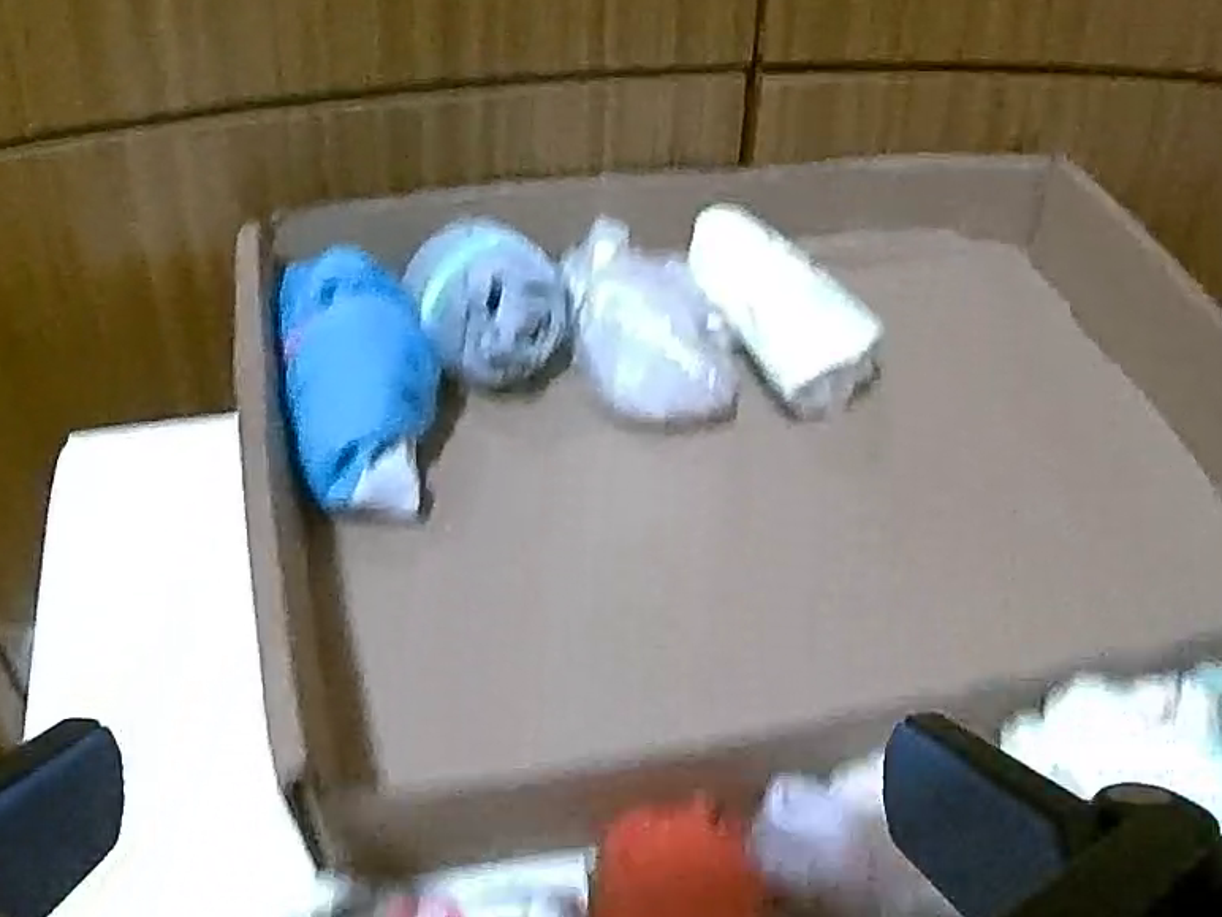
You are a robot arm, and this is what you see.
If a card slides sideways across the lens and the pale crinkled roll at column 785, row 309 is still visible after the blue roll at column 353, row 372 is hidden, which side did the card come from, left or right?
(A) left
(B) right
A
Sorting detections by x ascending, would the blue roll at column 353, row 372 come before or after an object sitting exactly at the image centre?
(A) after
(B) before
B
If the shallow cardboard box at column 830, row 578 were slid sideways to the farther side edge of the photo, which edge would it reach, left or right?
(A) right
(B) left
B
